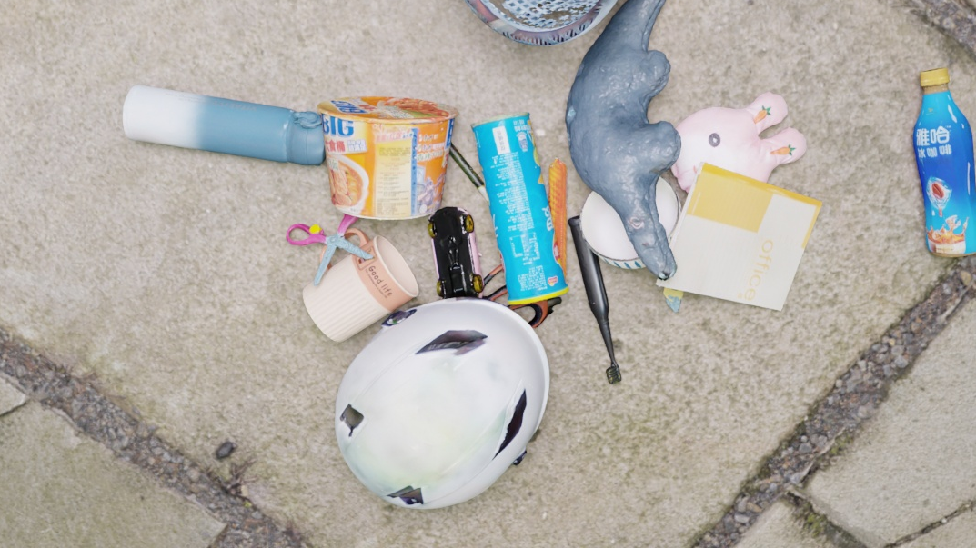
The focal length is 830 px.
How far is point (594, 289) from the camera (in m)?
0.995
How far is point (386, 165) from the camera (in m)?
0.862
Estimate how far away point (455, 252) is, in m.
0.970
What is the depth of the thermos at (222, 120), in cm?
94.0
